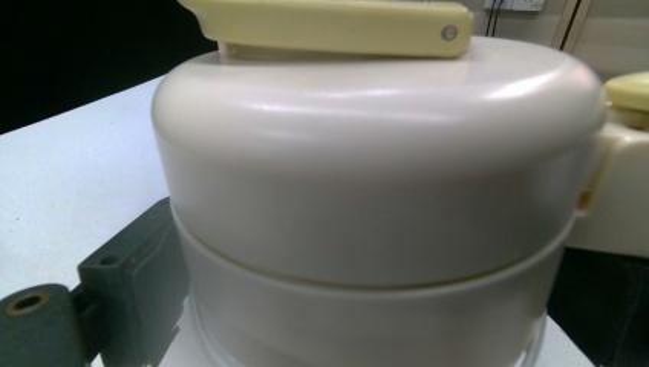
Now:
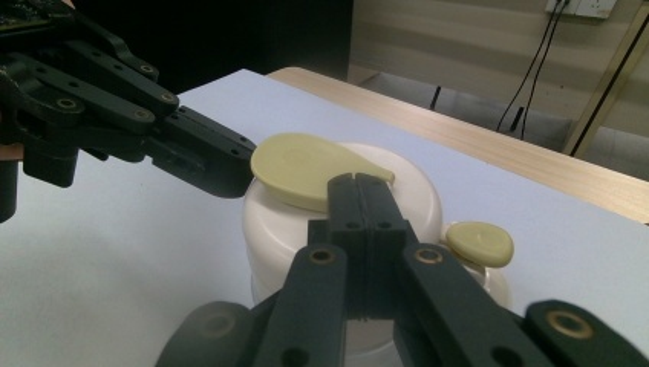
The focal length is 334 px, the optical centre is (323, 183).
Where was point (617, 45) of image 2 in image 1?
[553, 35]
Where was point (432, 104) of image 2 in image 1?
hidden
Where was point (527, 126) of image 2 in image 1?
hidden
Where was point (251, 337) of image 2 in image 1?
on the gripper
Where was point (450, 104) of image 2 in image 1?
hidden
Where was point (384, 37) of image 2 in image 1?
hidden
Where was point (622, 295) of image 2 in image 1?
out of view
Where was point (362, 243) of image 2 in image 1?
moved
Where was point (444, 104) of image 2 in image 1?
hidden
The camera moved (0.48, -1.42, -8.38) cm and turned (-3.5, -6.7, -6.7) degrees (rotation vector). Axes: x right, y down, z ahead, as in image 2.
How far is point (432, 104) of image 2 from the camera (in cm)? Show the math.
In image 1: hidden, so can't triangulate
Depth by eye: about 162.6 cm
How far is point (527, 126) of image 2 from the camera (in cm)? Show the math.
In image 1: hidden, so can't triangulate
Depth by eye: about 146.4 cm
